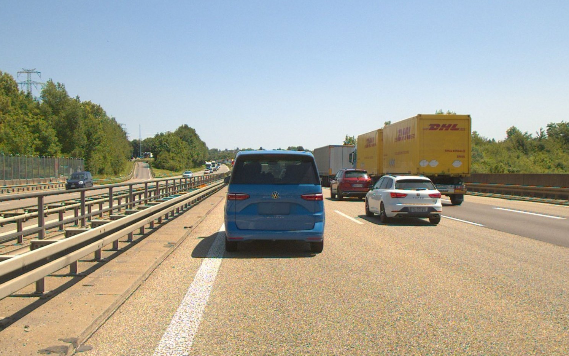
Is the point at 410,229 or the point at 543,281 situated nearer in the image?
the point at 543,281

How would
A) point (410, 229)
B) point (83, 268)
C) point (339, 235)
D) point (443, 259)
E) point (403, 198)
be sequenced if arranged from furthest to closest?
1. point (403, 198)
2. point (410, 229)
3. point (339, 235)
4. point (443, 259)
5. point (83, 268)

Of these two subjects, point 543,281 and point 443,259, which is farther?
point 443,259

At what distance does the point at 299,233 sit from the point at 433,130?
1924 centimetres

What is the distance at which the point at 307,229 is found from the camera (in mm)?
10894

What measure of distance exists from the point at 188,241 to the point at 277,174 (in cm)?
309

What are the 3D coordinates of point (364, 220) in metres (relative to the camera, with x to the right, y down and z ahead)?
(2.46, 1.24, 19.03)

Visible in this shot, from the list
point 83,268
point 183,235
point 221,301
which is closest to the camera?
point 221,301

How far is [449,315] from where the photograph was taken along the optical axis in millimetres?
6636

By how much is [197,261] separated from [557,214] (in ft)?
54.3

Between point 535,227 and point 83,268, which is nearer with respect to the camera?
point 83,268

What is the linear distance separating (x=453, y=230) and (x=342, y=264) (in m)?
7.13

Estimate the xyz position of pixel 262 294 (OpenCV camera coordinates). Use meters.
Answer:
(-0.27, 1.37, 7.58)

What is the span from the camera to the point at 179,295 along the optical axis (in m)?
7.51

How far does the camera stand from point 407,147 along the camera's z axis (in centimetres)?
3053

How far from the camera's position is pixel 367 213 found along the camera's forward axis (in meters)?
22.9

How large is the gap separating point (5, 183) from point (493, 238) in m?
55.1

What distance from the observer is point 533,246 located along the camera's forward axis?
13.0 meters

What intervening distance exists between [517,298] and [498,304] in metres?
0.53

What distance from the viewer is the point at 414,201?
17.7 metres

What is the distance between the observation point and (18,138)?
73467 mm

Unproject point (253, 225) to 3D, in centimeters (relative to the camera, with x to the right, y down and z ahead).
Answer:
(-55, 81, 1085)

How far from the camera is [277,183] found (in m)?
10.9
